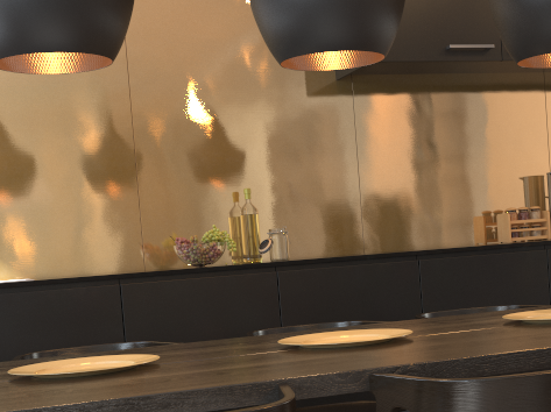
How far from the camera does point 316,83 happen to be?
5024mm

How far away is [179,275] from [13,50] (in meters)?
1.82

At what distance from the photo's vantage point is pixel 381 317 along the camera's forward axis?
4292 mm

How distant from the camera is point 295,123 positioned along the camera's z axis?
4980mm

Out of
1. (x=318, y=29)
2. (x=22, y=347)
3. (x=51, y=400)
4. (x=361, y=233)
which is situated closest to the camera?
(x=51, y=400)

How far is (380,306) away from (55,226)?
1.49 m

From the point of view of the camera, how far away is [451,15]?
4.72 meters

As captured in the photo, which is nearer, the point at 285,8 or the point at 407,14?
the point at 285,8

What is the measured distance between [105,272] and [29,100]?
817 millimetres

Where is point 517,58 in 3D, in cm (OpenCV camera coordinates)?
(68, -41, 289)

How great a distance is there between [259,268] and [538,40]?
1.74m

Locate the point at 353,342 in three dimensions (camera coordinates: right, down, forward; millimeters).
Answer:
(192, 336, 2511)

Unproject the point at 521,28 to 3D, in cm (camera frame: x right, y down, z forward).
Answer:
(67, -48, 281)

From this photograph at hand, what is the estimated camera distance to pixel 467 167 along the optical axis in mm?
5222

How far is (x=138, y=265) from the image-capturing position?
186 inches

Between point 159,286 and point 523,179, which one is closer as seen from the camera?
point 159,286

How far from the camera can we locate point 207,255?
14.0 feet

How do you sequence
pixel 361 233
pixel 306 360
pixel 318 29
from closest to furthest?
1. pixel 306 360
2. pixel 318 29
3. pixel 361 233

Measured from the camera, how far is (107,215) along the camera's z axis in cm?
471

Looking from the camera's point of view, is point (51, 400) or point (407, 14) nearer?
point (51, 400)

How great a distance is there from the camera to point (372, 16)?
257 cm

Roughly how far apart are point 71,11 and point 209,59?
2542mm

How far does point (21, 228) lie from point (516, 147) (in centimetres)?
249
